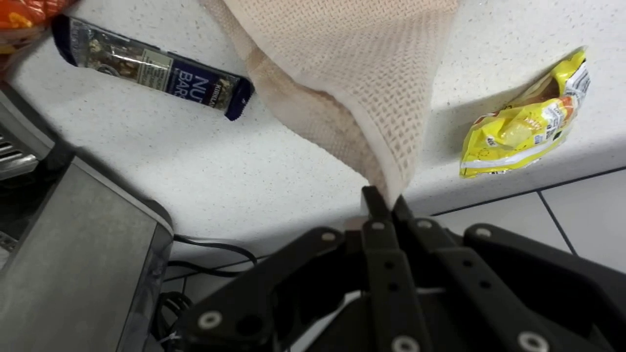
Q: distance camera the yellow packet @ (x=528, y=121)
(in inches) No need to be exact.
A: about 13 inches
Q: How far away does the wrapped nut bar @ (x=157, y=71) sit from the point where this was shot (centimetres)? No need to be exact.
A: about 31 centimetres
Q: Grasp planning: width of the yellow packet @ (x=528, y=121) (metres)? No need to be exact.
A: about 0.06 metres
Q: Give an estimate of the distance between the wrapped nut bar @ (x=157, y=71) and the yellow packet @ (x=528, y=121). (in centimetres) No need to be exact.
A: about 33 centimetres
